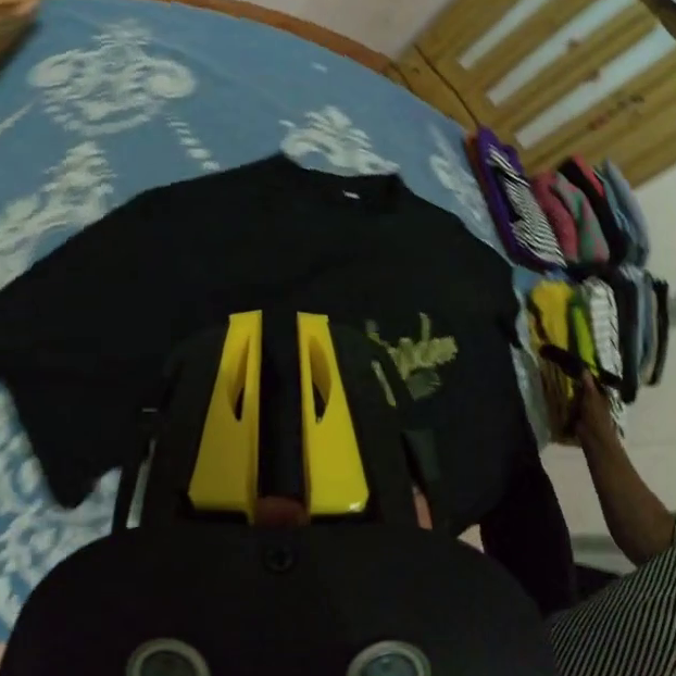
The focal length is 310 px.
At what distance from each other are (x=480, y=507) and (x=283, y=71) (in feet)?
2.89

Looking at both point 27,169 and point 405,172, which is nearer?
point 27,169

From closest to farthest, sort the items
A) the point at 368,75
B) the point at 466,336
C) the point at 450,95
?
the point at 466,336
the point at 368,75
the point at 450,95

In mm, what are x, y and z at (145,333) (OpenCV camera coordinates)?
(-175, -4, 242)

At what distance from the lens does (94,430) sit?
197mm

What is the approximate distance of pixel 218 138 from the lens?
34.6 centimetres

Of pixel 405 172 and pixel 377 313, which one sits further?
pixel 405 172

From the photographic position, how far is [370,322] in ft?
1.32

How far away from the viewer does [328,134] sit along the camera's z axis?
477 mm

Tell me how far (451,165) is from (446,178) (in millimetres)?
99

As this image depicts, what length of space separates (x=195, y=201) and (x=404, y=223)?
34.9 cm

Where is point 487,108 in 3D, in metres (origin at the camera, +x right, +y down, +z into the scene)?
(1.082, -1.491, 1.605)

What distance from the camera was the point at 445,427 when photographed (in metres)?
0.44

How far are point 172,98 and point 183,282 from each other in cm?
30.9

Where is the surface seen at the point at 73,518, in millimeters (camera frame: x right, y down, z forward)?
(-212, 158, 165)

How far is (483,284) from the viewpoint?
0.60m

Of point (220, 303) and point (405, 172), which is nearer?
point (220, 303)

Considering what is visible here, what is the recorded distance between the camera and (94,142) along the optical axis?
0.24m

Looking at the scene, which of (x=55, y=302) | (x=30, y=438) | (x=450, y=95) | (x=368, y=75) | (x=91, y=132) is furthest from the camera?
(x=450, y=95)

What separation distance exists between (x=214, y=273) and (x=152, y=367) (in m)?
0.12

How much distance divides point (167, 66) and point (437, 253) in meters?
0.57

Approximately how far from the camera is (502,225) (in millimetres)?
754

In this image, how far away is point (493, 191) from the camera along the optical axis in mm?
763
